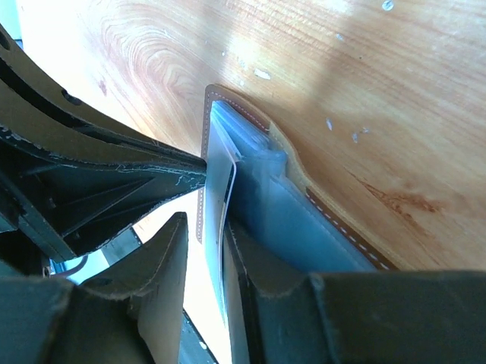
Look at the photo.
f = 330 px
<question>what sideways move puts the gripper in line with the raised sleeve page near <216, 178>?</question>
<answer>0.4 in right.</answer>
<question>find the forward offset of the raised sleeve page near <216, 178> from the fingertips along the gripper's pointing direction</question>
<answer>0.7 in.</answer>
